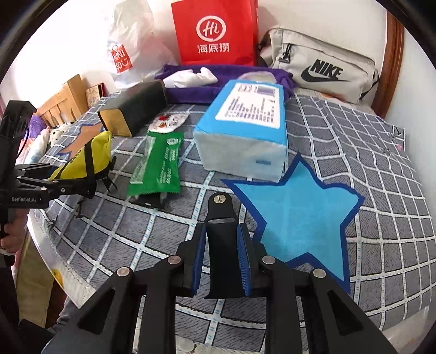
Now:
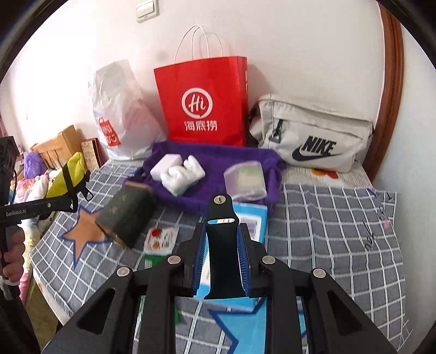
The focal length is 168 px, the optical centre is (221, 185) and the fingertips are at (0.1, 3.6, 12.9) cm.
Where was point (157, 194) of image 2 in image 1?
[169, 92]
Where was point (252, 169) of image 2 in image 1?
[265, 76]
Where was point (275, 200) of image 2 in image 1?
[288, 101]
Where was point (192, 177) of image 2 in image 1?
[205, 80]
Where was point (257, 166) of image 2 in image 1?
[270, 75]
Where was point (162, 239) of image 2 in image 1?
[170, 120]
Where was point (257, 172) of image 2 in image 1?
[270, 76]
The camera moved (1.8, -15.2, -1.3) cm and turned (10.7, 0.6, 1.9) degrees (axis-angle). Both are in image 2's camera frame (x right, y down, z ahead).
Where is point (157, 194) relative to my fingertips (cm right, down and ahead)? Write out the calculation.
In image 1: (169, 92)
Lens distortion: too large to triangulate
Depth ≈ 32.9 cm
Right of the camera ≈ -13.2 cm
Down from the camera ≈ 1.9 cm
From the fingertips = (right, down, depth) - fingertips = (-13.2, 1.9, 32.9) - (0.1, 3.6, 12.9) = (-13.3, -1.7, 20.0) cm
Between the fingers? no
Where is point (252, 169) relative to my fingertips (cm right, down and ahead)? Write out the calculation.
In image 1: (265, 76)
Lens distortion: too large to triangulate
Depth ≈ 35.9 cm
Right of the camera = (x - centre x) * depth / focal length = (252 - 221) * 35.9 / 168 = 6.6 cm
Down from the camera = (y - centre y) * depth / focal length = (169 - 185) * 35.9 / 168 = -3.4 cm
From the fingertips = (right, down, depth) - fingertips = (6.6, -3.4, 35.9) - (0.1, 3.6, 12.9) = (6.5, -7.0, 23.0) cm
Between the fingers? no
